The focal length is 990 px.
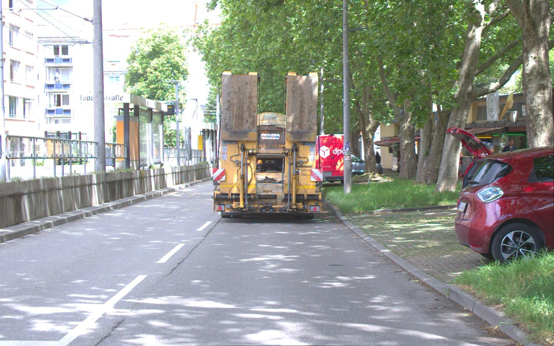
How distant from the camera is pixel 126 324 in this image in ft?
30.0

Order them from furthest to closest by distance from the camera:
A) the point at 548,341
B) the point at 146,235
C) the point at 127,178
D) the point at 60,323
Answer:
the point at 127,178, the point at 146,235, the point at 60,323, the point at 548,341

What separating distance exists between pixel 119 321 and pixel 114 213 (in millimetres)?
16616

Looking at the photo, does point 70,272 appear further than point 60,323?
Yes

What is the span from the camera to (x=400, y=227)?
68.3 ft

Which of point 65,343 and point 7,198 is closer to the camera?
point 65,343

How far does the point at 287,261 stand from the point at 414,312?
485 centimetres

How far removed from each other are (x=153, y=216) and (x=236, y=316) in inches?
603

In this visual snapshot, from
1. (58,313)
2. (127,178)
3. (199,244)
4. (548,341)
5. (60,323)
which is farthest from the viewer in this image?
(127,178)

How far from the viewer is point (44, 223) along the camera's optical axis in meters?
19.9

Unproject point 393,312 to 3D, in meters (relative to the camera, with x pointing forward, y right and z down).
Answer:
(10.10, 1.21, 1.45)

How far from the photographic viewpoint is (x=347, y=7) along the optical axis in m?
37.0

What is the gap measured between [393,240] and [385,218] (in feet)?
19.3

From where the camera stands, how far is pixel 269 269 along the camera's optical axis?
13.8m

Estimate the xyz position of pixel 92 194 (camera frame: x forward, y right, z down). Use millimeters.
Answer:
(25737, -4760, 643)

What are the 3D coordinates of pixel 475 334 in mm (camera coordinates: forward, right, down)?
(8850, 1790, 1464)

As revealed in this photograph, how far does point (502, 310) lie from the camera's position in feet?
30.9

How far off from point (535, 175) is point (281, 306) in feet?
13.6

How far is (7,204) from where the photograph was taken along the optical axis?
60.0ft

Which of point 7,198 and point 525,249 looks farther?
point 7,198

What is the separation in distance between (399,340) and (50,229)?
1248 cm

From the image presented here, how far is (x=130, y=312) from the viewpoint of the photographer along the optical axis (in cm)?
989

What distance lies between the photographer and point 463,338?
8618mm
